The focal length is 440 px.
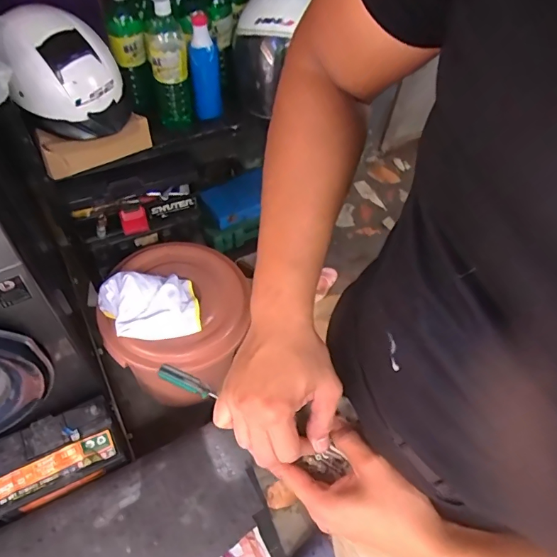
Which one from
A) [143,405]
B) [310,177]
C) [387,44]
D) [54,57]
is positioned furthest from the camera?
[143,405]

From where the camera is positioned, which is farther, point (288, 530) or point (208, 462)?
point (288, 530)

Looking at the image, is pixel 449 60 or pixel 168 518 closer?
pixel 449 60

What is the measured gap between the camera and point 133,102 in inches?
41.91

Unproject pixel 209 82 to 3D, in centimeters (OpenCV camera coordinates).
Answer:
(-15.8, -44.0, 101.4)

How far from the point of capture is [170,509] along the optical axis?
89.3 cm

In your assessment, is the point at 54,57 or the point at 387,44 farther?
the point at 54,57

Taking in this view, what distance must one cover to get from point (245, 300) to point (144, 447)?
0.556m

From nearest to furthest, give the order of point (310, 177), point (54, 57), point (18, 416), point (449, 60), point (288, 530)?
1. point (449, 60)
2. point (310, 177)
3. point (54, 57)
4. point (18, 416)
5. point (288, 530)

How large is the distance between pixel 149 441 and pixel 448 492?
43.24 inches

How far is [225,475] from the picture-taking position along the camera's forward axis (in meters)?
0.915

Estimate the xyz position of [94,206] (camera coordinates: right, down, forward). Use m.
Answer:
(-0.465, -0.179, 1.087)

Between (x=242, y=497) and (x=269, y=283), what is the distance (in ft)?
2.252

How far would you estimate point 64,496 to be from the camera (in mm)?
974

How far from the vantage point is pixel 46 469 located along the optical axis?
0.937 metres

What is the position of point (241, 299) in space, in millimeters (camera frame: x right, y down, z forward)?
(-95, 55, 1095)

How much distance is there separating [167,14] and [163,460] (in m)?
0.952

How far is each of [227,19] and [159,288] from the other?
0.636 meters

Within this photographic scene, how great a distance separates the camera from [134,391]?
125.8 cm

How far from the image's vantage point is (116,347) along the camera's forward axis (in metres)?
0.977

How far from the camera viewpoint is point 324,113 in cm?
37.4

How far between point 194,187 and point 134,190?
0.523ft

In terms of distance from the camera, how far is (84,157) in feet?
2.946
